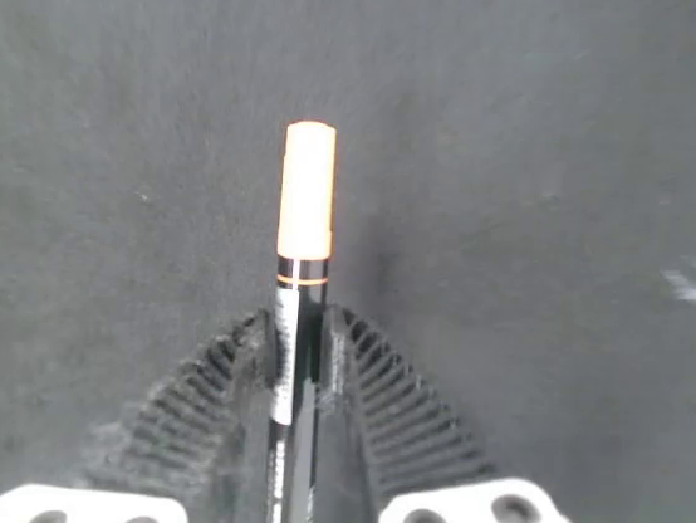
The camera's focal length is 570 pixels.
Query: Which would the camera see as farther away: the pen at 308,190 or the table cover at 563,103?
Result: Probably the table cover.
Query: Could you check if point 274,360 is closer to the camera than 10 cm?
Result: no
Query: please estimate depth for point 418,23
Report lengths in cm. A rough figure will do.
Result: It's about 15 cm away.
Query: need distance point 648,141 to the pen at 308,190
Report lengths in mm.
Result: ~106 mm
